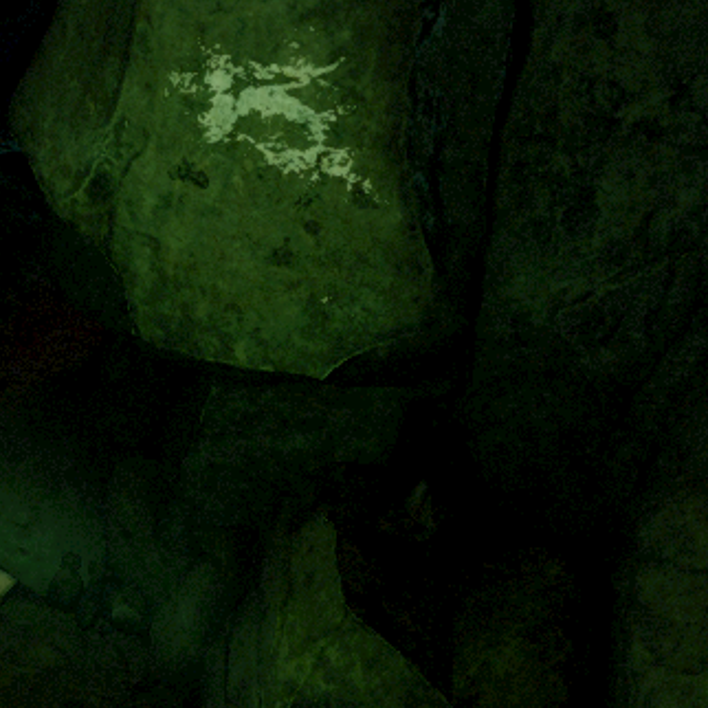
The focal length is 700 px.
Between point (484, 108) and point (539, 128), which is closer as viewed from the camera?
point (484, 108)

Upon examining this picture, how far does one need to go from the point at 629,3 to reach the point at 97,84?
3371mm

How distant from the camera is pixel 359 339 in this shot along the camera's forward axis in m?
4.91

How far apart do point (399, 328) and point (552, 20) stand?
6.97 ft

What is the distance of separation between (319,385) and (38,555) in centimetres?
412

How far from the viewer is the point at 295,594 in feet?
17.3

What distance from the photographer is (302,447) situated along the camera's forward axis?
19.6 feet

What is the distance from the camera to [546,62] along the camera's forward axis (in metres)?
4.83

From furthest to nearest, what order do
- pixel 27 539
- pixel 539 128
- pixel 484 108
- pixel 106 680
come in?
pixel 27 539
pixel 106 680
pixel 539 128
pixel 484 108

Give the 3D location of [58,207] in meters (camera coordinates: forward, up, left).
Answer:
(5.02, 1.04, 2.15)

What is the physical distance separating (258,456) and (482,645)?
2447 millimetres

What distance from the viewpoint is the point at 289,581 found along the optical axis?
5.40m

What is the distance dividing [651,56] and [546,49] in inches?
24.6

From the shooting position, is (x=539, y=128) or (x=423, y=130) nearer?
(x=423, y=130)

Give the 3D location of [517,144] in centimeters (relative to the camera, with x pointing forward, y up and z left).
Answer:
(502, 139, -108)

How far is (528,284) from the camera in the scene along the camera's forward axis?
208 inches

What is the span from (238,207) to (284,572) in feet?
9.36

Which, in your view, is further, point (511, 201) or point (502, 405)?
point (502, 405)

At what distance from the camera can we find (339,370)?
5013 millimetres

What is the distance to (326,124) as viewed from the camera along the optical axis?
170 inches

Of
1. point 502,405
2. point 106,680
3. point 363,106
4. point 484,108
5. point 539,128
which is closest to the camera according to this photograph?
point 363,106

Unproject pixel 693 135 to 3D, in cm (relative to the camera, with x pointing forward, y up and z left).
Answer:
(476, 133, -209)

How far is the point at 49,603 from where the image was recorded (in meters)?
6.92
